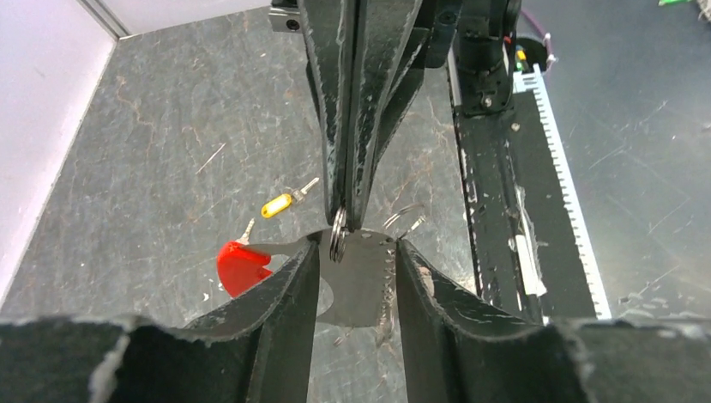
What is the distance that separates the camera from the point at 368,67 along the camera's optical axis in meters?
0.11

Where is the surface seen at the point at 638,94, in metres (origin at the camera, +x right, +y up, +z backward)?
(0.378, 0.142, -0.484)

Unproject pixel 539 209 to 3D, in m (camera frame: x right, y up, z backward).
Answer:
(0.224, -0.009, -0.445)

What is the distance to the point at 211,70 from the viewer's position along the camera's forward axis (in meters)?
0.71

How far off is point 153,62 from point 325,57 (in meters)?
0.81

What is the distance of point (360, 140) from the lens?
11.6cm

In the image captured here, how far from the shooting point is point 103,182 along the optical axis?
64.1 cm

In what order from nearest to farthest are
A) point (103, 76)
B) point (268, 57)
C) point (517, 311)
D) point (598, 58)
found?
point (517, 311), point (598, 58), point (268, 57), point (103, 76)

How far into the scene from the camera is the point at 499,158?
49.0 centimetres

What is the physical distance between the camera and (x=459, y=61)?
0.55 m

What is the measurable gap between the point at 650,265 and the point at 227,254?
0.44m

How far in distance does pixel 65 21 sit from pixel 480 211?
0.89 meters

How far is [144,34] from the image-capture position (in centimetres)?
82.4

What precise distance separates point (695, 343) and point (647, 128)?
1.826ft

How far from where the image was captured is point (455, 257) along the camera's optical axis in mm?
445

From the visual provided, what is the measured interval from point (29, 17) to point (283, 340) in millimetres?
922

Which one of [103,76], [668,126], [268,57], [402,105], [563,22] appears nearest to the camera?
[402,105]

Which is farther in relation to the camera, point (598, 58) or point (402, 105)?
point (598, 58)

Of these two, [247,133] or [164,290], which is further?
[247,133]

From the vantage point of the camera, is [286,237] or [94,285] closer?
[286,237]

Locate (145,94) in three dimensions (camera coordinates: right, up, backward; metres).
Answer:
(-0.411, 0.208, -0.726)

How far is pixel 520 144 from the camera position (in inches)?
19.32

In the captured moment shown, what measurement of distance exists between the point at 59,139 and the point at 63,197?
0.14 metres
